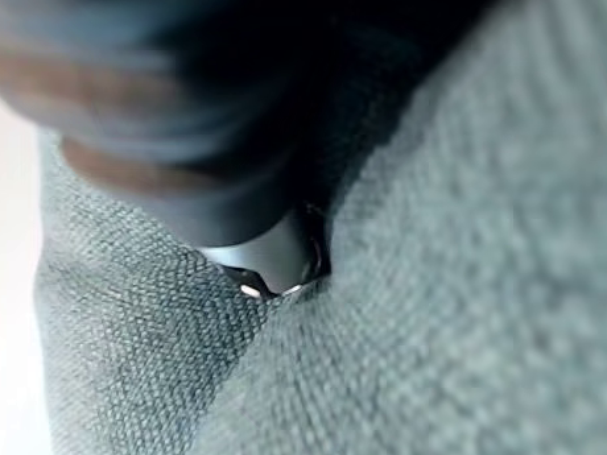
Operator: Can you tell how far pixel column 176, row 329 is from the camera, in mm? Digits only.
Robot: 106
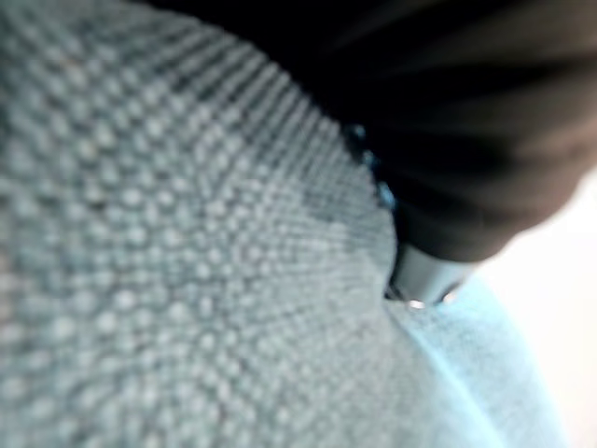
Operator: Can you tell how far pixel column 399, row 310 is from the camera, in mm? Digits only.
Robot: 91
